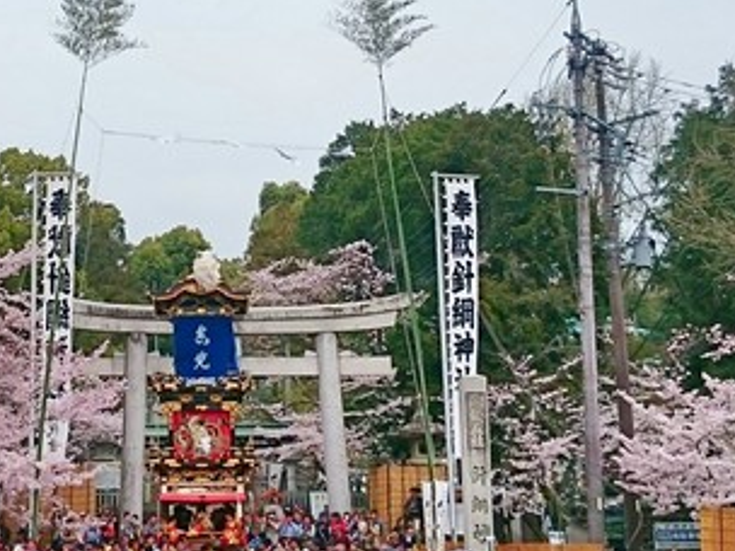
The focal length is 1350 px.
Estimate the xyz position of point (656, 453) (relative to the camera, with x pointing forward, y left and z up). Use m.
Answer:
(26.76, -5.59, -3.44)

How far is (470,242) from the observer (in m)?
27.1

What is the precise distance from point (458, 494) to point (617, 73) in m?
7.63

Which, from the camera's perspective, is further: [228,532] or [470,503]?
[228,532]

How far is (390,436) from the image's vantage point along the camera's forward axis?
144ft

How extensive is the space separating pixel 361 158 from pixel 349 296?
6.08 m

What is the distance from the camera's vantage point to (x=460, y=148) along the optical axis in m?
42.7

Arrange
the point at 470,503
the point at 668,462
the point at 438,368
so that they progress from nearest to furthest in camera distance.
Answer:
1. the point at 470,503
2. the point at 668,462
3. the point at 438,368

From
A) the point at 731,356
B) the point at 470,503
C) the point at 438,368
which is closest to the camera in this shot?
the point at 470,503

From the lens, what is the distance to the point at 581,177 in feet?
71.8

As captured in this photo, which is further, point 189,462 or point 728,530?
point 189,462

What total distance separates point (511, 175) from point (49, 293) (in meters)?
17.7

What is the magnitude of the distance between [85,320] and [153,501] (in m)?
11.2

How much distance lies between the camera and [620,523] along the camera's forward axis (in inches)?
1464

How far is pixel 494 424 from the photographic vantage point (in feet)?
118

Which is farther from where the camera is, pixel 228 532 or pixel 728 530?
pixel 228 532

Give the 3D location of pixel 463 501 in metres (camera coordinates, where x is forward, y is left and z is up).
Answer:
(20.29, -1.41, -3.36)

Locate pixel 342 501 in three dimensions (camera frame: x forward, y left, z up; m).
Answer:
(35.25, 0.67, -5.87)

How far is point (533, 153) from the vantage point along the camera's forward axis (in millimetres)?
41836

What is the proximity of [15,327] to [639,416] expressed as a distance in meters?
13.9

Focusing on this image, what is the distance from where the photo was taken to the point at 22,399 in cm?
2893

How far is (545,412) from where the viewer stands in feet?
118

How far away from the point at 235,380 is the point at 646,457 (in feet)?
45.5
